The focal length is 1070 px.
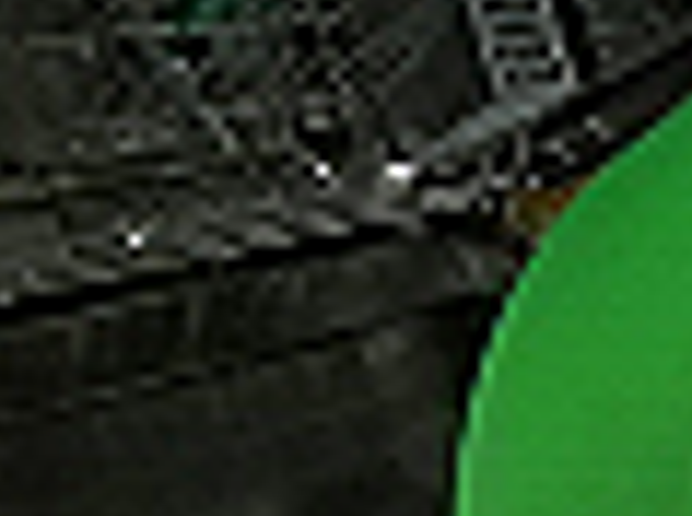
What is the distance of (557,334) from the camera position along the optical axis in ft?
0.40

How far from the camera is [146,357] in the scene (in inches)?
25.60

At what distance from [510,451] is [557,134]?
2.229 feet

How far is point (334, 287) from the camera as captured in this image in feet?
2.42

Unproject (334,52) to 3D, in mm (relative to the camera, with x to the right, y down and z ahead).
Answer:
(-9, -155, 795)

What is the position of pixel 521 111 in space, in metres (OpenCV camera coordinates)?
(0.119, -0.100, 0.718)

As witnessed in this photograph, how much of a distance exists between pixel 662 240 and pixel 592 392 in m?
0.02

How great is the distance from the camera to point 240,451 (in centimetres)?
59.9

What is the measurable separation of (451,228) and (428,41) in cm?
14.4

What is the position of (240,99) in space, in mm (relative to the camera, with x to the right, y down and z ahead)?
(-77, -116, 770)

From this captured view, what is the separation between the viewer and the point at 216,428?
1.986ft

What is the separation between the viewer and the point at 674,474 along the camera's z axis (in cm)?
9.6

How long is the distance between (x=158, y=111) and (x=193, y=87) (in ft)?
0.11

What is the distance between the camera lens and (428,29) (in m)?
0.73

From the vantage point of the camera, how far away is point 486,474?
0.12 metres

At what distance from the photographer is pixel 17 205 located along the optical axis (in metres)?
0.68
